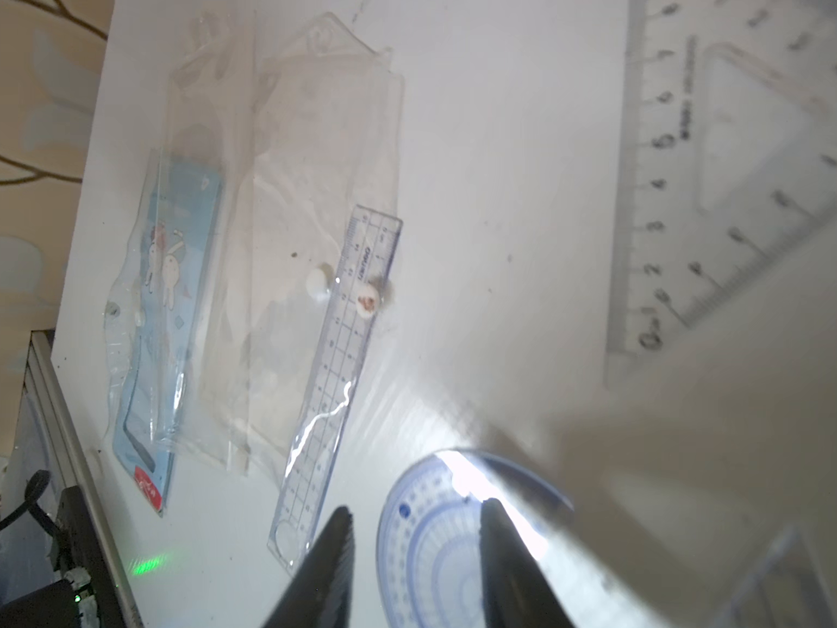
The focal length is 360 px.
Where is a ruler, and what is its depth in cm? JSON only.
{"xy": [373, 232], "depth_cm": 14.5}
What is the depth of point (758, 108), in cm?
8.2
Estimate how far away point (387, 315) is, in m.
0.14
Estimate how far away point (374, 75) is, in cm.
14.6
